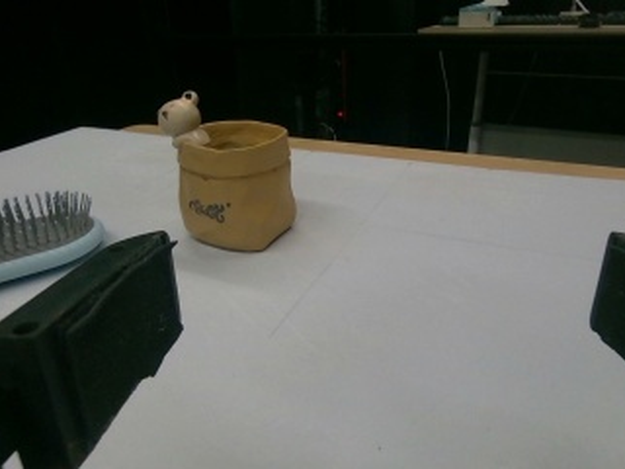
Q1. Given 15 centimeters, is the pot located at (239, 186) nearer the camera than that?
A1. no

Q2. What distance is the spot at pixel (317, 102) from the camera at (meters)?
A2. Roughly 2.014 meters from the viewpoint.

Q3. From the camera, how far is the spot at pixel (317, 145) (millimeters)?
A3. Looks like 569 millimeters.

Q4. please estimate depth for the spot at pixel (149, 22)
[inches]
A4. Its depth is about 55.8 inches.

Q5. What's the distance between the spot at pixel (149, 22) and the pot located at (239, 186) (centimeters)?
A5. Around 139.4 centimeters, point to point.

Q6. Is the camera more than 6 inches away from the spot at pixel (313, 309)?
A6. yes

